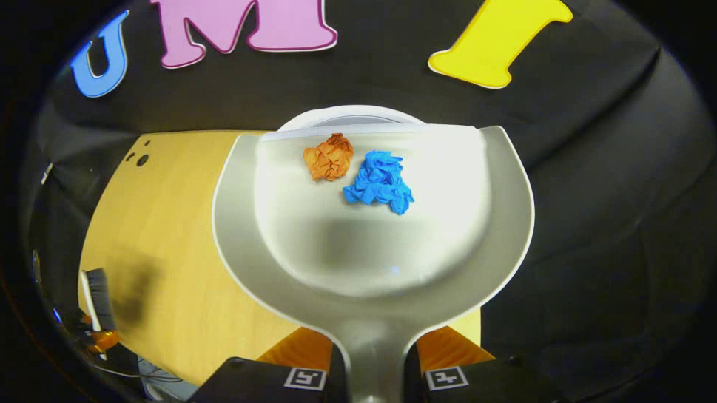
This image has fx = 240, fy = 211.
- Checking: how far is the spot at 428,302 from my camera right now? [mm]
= 119
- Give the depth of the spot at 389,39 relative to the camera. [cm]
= 27.4
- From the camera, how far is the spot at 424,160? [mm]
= 167
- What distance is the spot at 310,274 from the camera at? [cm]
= 14.7
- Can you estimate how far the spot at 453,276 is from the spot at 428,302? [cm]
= 2.6
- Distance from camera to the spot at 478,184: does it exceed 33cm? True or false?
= false
